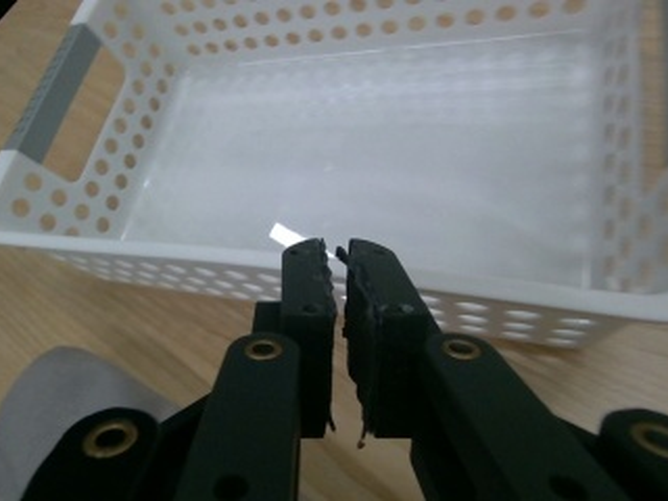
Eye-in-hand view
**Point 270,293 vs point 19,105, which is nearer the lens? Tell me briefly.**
Point 270,293, by the look of it.

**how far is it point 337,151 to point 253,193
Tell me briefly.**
approx 0.050 meters

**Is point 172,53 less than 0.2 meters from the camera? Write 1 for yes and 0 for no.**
0

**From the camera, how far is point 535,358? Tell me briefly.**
It's roughly 0.174 meters from the lens.

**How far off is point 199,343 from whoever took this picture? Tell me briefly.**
Approximately 0.216 meters.

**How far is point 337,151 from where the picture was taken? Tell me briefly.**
I'd say 0.240 meters.

